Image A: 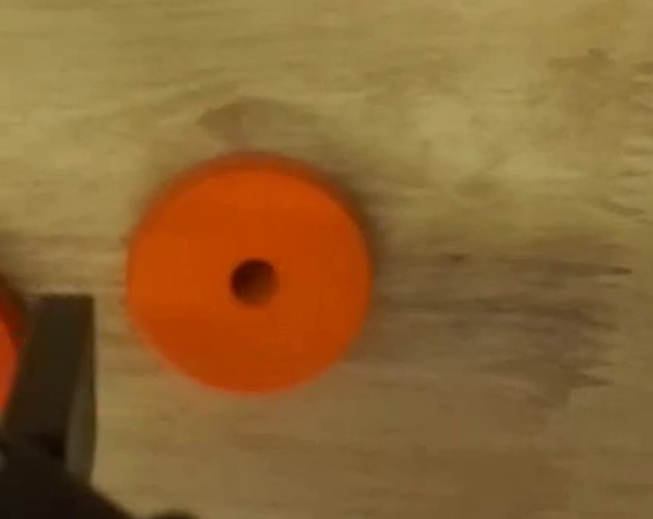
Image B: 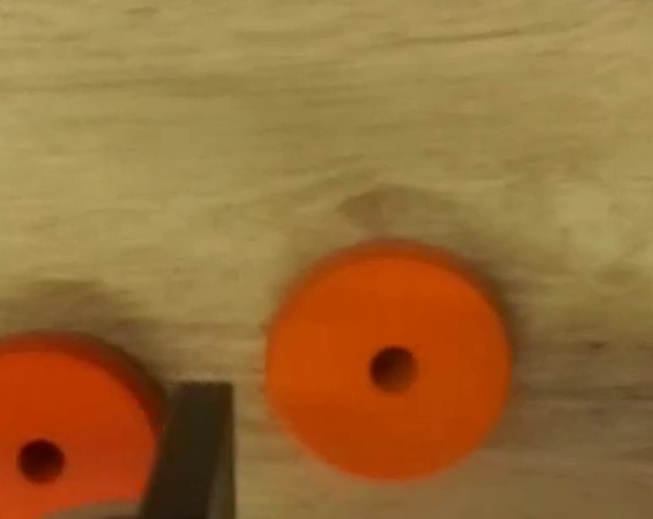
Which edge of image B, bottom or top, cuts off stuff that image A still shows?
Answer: bottom
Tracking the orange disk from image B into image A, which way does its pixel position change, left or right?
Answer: left
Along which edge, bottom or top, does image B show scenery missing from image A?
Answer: top
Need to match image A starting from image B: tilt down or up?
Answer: down
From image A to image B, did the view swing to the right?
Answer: no
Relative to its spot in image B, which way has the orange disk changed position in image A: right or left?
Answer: left
